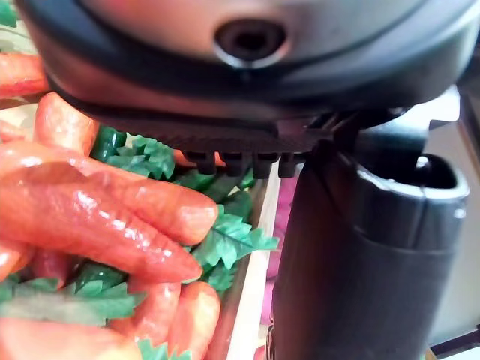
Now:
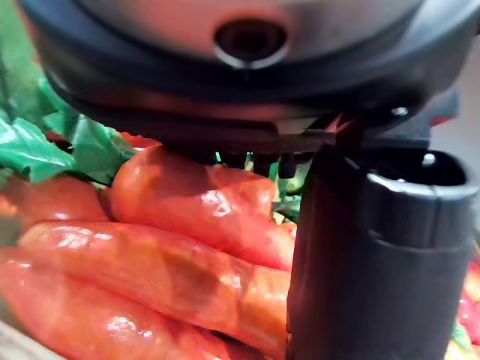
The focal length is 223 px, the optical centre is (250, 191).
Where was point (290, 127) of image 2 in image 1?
on the gripper
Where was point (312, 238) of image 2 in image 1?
on the gripper
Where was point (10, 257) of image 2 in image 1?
out of view
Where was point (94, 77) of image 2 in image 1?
on the gripper
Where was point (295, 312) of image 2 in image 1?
on the gripper
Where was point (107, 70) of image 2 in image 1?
on the gripper
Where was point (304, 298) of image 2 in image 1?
on the gripper
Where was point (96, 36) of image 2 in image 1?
on the gripper
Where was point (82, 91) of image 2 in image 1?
on the gripper
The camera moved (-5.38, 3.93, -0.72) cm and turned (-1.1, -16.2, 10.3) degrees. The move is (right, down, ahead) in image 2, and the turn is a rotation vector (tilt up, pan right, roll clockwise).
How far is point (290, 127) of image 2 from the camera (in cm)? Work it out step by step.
Same point in image 1: it moves with the camera, so can't triangulate
Depth by eye ~ 6.0 cm
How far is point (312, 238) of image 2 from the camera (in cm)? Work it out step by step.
Same point in image 1: it moves with the camera, so can't triangulate
Depth by eye ~ 6.4 cm
